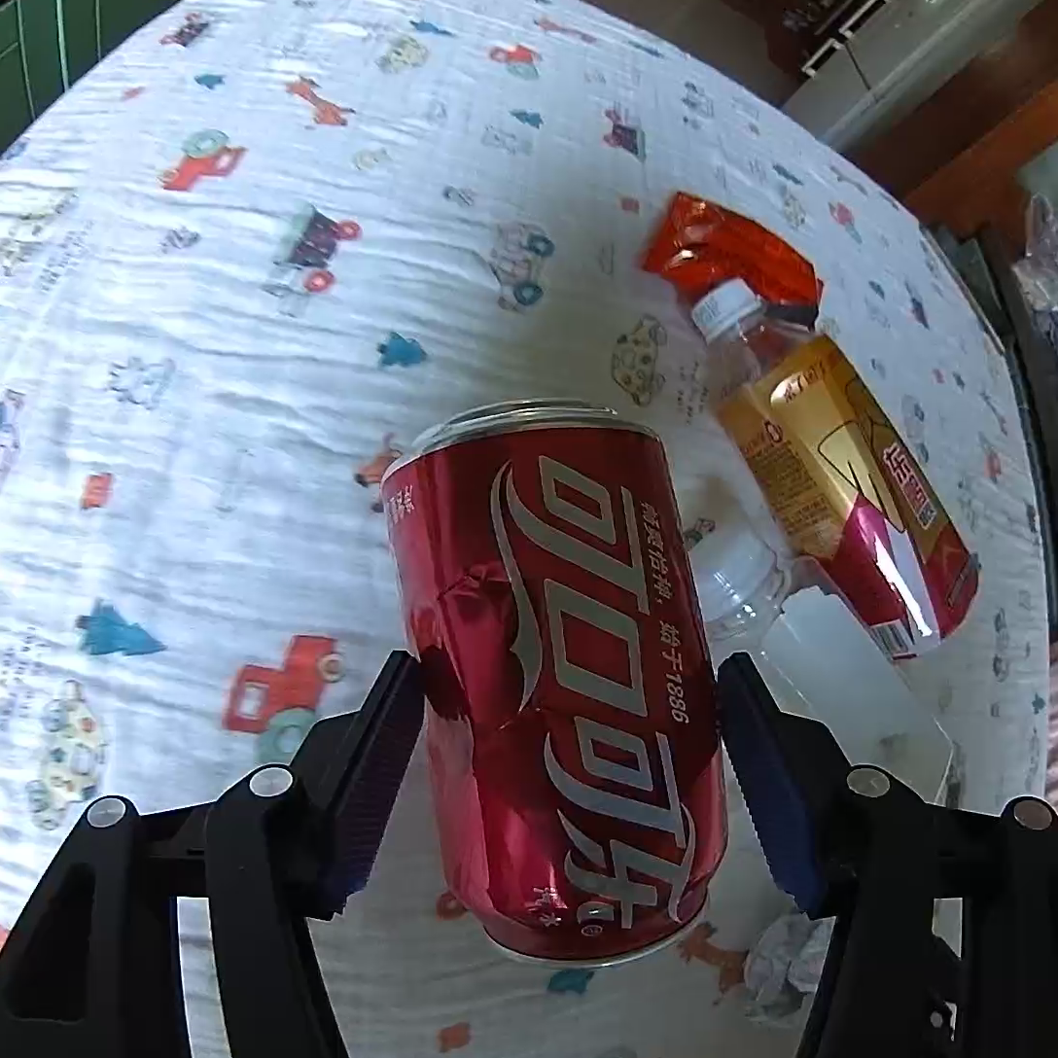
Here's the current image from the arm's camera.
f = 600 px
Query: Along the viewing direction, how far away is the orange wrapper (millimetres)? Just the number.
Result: 264
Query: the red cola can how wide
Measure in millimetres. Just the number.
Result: 57
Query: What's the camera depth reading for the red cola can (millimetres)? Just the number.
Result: 103
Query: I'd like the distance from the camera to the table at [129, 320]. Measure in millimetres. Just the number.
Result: 170
